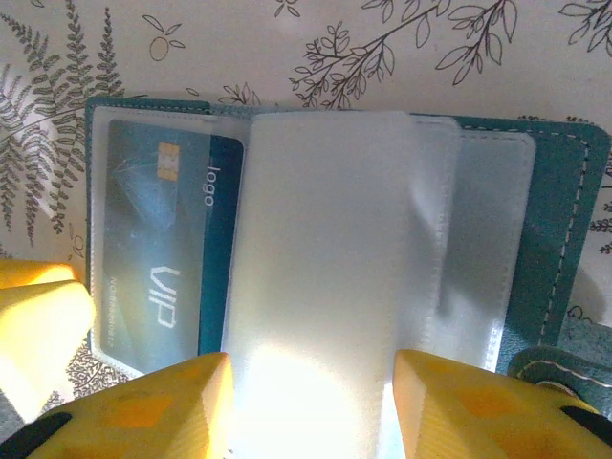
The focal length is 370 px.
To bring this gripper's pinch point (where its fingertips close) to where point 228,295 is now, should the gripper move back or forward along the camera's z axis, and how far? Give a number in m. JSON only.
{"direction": "forward", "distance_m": 0.019}

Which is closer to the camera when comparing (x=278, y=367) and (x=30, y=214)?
(x=278, y=367)

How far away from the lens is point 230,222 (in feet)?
0.361

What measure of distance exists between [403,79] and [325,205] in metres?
0.037

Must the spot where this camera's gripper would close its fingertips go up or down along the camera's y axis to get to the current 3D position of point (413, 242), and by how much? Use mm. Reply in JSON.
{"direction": "up", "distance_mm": 32}

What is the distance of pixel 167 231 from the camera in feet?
0.389

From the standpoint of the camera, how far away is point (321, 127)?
0.311 ft

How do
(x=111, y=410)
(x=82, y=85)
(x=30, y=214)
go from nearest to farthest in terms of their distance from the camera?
(x=111, y=410)
(x=82, y=85)
(x=30, y=214)

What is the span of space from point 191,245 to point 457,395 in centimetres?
8.3

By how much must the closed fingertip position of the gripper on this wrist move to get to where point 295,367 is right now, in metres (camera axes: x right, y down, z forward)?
(-0.005, 0.004, 0.013)

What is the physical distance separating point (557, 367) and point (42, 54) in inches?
8.19

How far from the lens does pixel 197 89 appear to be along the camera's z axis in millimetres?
122

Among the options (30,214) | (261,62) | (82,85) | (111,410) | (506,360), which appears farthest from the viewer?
(30,214)

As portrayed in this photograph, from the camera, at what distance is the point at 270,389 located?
11.2 centimetres

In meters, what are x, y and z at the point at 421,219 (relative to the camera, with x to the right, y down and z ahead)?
(0.027, -0.002, 0.090)

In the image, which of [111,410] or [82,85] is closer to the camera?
[111,410]

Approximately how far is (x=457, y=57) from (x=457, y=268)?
0.050 m

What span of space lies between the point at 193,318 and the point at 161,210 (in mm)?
36

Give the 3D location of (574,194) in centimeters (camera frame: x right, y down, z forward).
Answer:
(5.7, -0.7, 7.9)

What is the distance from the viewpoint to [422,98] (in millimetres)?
92

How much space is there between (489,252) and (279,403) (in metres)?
0.073

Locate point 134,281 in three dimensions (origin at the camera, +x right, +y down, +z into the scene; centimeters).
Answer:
(-6.0, 1.8, 12.8)

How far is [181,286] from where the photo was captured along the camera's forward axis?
0.392 feet

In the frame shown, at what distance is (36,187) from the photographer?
0.543 ft

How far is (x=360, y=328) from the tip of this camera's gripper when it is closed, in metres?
0.016

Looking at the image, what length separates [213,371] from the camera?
0.260 ft
